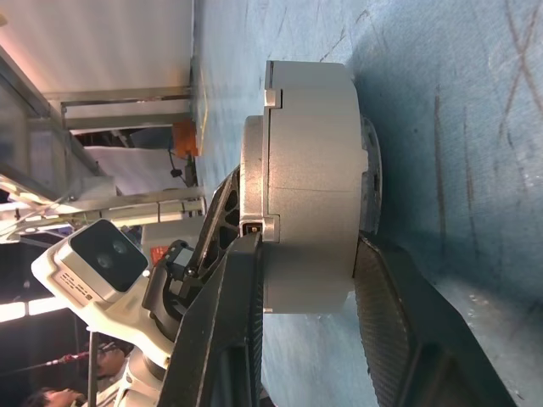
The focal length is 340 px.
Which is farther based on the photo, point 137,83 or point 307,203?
point 137,83

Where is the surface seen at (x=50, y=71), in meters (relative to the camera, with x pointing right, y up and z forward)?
(-0.545, 0.337, 0.819)

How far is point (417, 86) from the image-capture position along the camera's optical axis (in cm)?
9.8

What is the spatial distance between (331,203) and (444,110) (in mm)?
40

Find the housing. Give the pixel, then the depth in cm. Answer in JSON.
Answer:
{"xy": [310, 194], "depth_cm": 8.7}

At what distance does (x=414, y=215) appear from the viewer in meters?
0.105

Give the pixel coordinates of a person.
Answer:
(50, 395)

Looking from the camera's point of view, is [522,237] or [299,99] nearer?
[522,237]

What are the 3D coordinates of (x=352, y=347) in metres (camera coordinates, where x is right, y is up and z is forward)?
(0.040, -0.068, 0.161)

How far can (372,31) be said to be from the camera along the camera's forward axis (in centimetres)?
11.7

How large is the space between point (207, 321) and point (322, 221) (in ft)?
0.130

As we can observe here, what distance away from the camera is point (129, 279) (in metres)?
0.185

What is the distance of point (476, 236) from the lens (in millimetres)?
84

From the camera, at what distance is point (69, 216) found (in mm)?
846

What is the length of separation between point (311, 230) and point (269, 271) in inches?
0.68

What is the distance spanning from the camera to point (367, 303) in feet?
0.270

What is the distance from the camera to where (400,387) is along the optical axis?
0.063 m

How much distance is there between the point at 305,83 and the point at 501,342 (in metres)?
0.085
